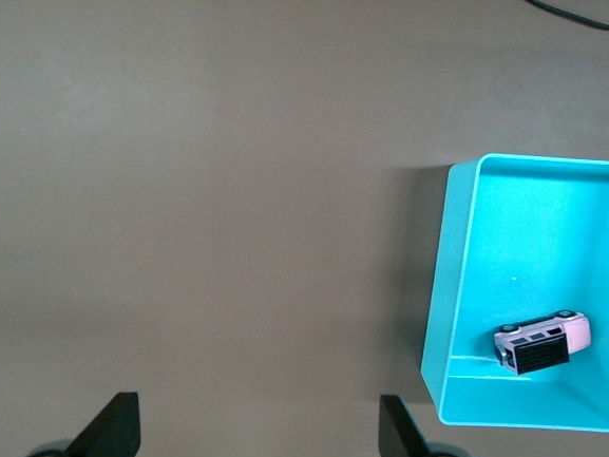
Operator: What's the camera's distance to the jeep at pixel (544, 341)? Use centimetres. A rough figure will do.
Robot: Roughly 52 centimetres from the viewpoint.
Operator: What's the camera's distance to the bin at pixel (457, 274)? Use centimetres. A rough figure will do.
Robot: Roughly 45 centimetres from the viewpoint.
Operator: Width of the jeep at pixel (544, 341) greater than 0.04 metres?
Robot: yes
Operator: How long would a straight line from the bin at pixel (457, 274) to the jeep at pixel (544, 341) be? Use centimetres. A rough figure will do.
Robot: Around 19 centimetres.
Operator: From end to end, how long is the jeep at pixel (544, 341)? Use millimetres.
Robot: 131 millimetres, roughly.
